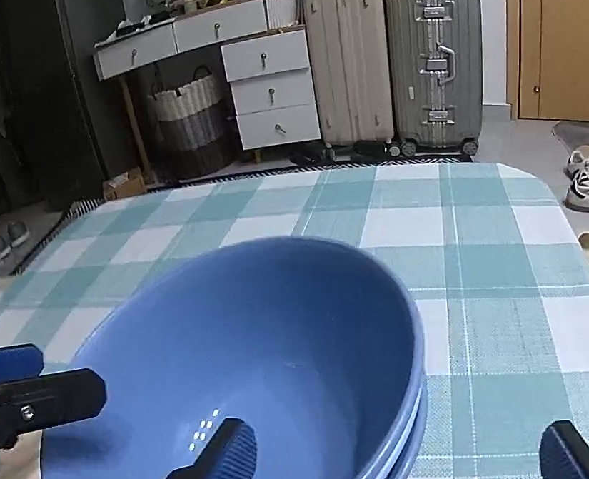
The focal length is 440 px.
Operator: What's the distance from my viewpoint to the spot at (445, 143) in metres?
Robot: 1.91
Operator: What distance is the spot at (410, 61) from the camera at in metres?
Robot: 1.76
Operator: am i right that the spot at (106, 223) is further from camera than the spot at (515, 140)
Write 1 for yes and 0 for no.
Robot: 0
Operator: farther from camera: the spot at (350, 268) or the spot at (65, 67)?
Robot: spot at (65, 67)
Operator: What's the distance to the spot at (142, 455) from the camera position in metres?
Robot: 0.20
